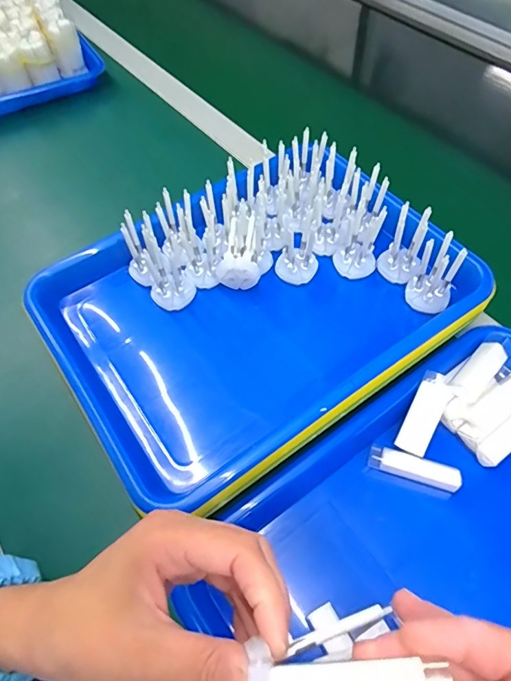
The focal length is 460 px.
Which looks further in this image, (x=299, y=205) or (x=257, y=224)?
(x=299, y=205)

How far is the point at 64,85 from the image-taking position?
0.63 m

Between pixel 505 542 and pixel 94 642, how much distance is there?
0.956 feet

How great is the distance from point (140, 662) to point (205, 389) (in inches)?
7.69

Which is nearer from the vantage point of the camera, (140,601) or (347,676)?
(347,676)

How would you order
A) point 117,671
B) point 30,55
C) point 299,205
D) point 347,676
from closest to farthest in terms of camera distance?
point 347,676 < point 117,671 < point 299,205 < point 30,55

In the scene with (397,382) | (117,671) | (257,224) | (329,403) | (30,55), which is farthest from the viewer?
(30,55)

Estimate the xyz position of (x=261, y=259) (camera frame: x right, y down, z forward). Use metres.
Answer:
(0.005, -0.073, 0.411)

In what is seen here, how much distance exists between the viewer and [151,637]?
18.9 centimetres

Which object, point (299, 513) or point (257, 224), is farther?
point (257, 224)

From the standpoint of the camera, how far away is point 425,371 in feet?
1.17

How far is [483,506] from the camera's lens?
346mm

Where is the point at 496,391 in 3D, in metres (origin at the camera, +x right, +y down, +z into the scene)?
(0.187, 0.040, 0.354)

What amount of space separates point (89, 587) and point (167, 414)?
0.504ft

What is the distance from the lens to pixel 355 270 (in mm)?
406

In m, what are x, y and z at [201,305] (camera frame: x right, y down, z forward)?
(-0.048, -0.031, 0.403)

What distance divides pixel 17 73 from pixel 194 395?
1.744 feet

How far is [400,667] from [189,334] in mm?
278

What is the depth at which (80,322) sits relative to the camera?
1.308ft

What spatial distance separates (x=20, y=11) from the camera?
2.056 ft

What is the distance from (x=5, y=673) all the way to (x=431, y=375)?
322 millimetres

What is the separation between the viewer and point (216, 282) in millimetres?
408

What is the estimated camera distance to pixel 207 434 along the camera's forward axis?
336mm
